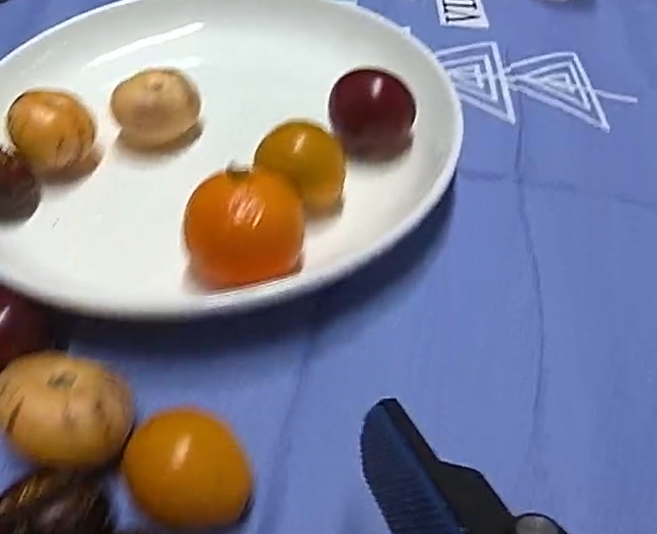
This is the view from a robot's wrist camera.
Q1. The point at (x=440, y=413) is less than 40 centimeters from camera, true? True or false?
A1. True.

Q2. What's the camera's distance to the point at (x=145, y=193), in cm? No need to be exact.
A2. 27 centimeters.

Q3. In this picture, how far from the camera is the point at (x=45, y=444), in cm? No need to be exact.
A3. 16 centimeters.

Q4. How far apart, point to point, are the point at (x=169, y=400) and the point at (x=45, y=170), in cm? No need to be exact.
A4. 13 centimeters.

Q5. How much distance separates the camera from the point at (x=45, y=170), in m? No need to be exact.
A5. 0.26 meters.

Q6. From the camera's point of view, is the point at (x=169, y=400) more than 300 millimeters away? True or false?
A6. False.

